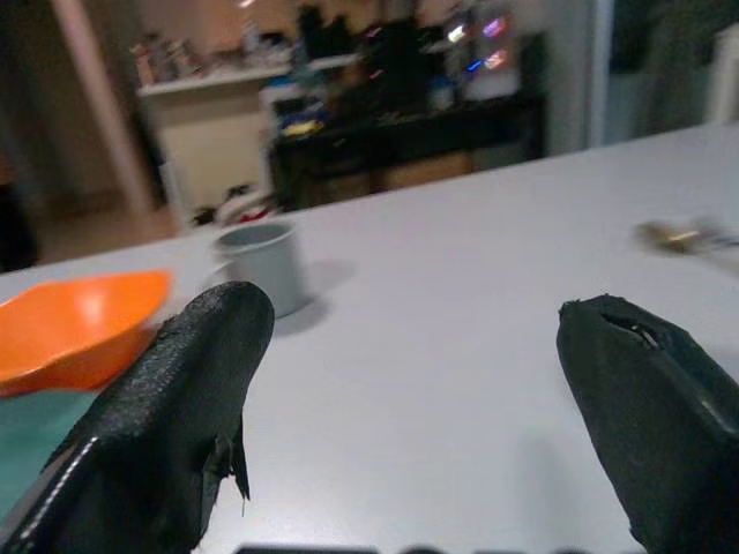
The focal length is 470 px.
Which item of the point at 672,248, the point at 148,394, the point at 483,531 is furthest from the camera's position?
the point at 672,248

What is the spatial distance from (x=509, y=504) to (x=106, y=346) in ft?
0.959

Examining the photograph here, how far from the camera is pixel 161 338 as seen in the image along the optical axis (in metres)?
0.072

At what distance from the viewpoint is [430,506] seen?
0.238 metres

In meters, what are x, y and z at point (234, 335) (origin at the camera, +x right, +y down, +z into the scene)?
(-0.023, 0.010, 0.080)

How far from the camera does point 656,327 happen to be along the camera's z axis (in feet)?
0.246

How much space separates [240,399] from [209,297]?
19 millimetres

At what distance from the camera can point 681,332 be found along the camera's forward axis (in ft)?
0.242

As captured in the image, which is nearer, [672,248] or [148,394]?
[148,394]

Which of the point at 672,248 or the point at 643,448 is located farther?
the point at 672,248

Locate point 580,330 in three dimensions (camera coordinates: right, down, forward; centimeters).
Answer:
(4.0, 1.1, 9.0)

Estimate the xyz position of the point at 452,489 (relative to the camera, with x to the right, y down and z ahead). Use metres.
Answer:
(0.042, 0.112, 0.244)

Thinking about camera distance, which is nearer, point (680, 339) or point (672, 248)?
point (680, 339)

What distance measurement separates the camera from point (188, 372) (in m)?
0.066

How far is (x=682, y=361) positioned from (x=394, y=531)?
199mm

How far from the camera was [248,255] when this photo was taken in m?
0.397

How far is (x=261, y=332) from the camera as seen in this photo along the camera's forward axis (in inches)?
3.65

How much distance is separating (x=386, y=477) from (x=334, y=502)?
0.102 ft

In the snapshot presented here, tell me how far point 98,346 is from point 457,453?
0.853 feet

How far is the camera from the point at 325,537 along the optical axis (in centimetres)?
23.2

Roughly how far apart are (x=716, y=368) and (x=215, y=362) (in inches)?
2.93

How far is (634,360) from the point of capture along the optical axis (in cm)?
7.5

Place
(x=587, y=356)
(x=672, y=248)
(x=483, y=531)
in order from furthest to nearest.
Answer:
(x=672, y=248)
(x=483, y=531)
(x=587, y=356)
